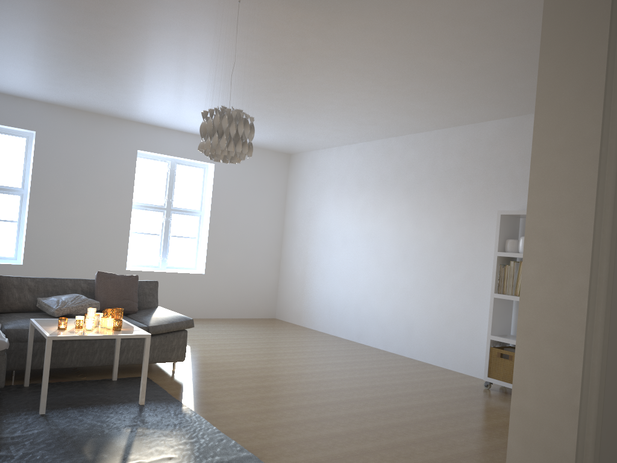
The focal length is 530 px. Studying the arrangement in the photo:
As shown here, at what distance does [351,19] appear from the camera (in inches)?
143

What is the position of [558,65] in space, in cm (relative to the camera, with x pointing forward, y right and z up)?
(111, 52, 36)

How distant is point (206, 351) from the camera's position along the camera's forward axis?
585 cm

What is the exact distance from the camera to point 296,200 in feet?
29.0

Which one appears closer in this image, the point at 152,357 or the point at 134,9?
the point at 134,9

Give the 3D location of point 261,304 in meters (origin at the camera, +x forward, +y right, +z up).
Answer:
(8.88, -0.79, -1.08)

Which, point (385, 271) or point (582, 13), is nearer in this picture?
point (582, 13)

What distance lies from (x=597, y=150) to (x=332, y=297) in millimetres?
6887

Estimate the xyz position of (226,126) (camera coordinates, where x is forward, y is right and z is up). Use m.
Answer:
(3.34, -0.51, 0.71)

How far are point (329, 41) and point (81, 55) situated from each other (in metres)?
2.39

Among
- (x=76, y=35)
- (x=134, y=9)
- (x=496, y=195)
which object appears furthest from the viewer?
(x=496, y=195)

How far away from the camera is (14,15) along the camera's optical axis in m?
4.10

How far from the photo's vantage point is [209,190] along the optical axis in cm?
837

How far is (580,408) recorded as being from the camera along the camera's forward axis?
1018 mm

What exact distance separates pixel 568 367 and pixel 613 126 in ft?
1.56

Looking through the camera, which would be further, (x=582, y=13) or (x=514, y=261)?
(x=514, y=261)

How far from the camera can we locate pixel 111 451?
2922 mm

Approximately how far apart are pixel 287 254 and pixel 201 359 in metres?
3.68

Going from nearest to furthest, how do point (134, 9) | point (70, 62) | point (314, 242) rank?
point (134, 9)
point (70, 62)
point (314, 242)

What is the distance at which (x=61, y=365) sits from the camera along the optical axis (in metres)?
4.22

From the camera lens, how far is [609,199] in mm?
1030

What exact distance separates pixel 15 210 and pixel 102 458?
204 inches

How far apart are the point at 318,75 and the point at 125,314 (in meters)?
2.92
